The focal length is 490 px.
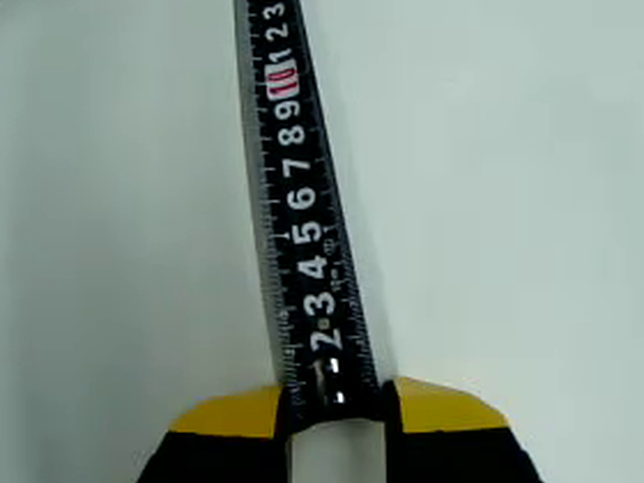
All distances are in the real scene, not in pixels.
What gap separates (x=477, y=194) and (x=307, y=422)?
0.281ft

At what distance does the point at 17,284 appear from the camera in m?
0.154

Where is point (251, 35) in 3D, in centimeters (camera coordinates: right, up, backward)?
(-2.5, 7.1, -15.6)

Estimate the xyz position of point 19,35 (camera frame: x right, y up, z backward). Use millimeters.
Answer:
(-145, 90, -182)

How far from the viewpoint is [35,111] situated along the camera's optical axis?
0.170 m

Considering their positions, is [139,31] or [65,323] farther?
[139,31]

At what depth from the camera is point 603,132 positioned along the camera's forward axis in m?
0.149

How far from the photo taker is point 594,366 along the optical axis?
0.133 metres

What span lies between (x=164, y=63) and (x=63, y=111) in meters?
0.046

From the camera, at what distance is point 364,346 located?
125mm

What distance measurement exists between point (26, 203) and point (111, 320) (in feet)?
0.195

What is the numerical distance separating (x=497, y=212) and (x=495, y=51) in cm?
6.2

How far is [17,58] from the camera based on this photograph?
0.179 metres

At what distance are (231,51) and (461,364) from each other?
134 mm

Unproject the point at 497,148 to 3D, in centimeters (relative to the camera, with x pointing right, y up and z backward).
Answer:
(5.8, 3.0, -15.1)

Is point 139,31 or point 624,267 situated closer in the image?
point 624,267

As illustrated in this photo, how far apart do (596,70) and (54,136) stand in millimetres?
211

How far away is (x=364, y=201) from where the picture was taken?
15.1cm

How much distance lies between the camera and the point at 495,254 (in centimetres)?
14.4

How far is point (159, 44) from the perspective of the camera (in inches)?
6.76

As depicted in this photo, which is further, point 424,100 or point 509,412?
point 424,100
